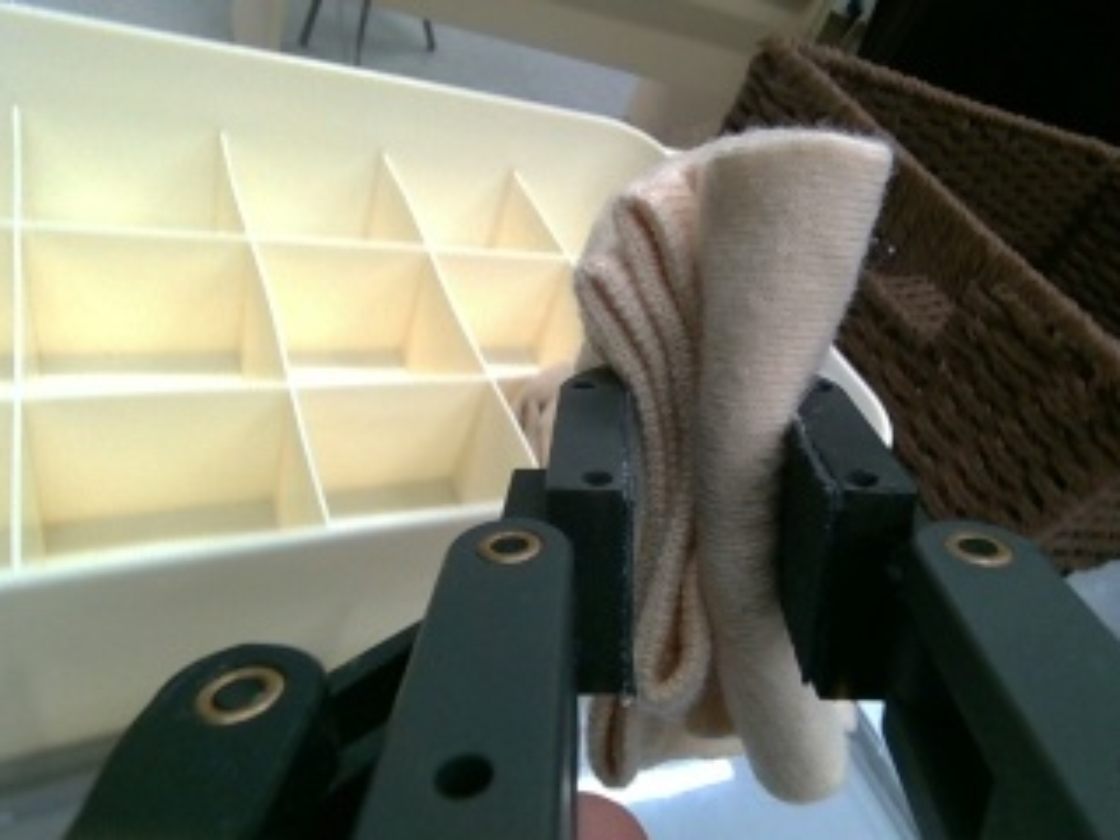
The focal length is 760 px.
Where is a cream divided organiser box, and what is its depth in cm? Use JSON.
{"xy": [229, 246], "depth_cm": 22.8}
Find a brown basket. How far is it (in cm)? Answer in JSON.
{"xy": [1107, 358], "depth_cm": 25.0}
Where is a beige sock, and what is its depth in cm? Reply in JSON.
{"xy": [726, 253], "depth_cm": 9.0}
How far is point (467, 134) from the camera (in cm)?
30.8
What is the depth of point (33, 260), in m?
0.206
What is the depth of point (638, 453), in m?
0.097
